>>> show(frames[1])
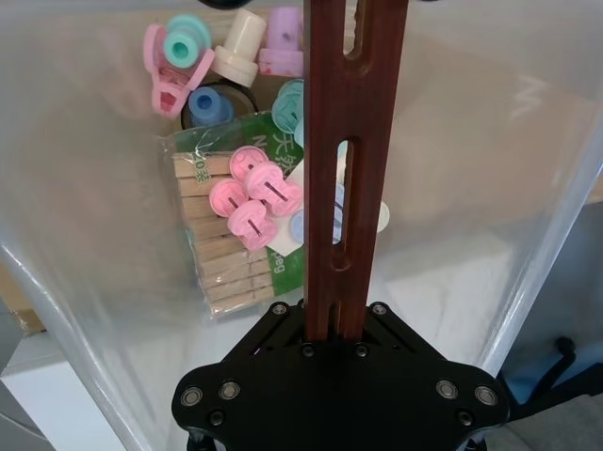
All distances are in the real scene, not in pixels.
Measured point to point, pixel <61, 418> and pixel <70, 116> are 273 mm apart.
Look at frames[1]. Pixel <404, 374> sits 113 mm from the camera.
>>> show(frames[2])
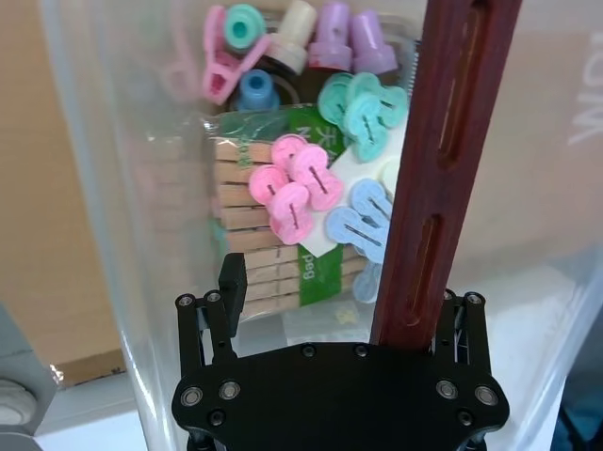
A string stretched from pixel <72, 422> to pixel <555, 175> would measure 466 mm.
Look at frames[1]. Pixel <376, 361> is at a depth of 118 mm.
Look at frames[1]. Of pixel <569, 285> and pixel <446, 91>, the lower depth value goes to pixel <446, 91>.
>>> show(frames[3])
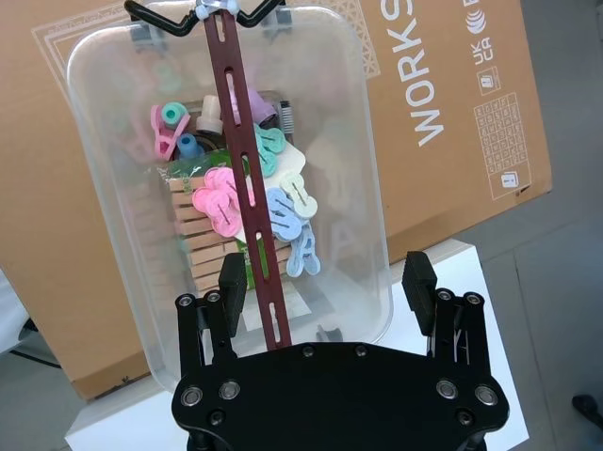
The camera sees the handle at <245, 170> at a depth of 252 mm.
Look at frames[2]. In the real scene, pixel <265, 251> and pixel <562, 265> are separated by 311 mm, point to point.
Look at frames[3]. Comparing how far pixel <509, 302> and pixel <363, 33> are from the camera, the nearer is pixel <363, 33>.
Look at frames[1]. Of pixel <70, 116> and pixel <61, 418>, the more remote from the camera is pixel <61, 418>.
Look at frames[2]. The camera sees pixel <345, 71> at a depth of 231 mm.
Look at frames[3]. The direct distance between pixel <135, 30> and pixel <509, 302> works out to 1209 mm.
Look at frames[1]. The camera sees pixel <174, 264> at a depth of 333 mm.
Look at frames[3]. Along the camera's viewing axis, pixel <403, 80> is 427 mm out.
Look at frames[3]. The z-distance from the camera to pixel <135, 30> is 227 mm.
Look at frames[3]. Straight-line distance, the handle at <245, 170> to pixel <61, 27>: 259 mm.
